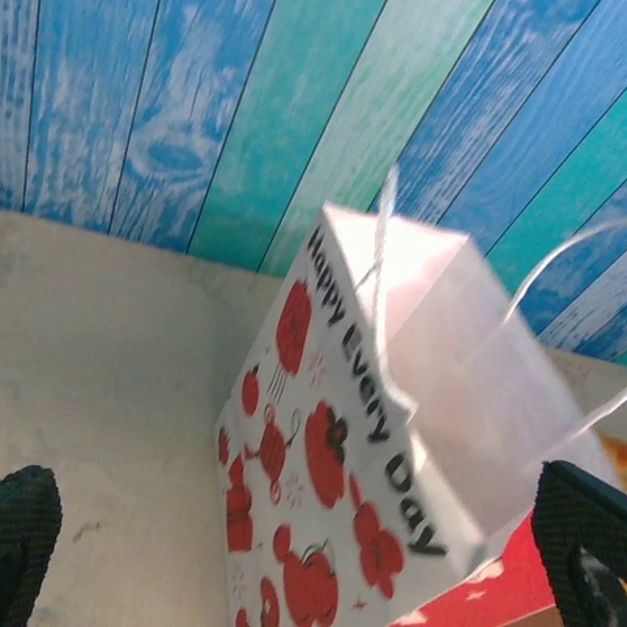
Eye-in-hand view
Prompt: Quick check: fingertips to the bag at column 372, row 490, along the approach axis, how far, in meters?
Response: 0.100 meters

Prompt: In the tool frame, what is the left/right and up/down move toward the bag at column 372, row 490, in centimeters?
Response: right by 3.5 centimeters, then down by 10.3 centimeters

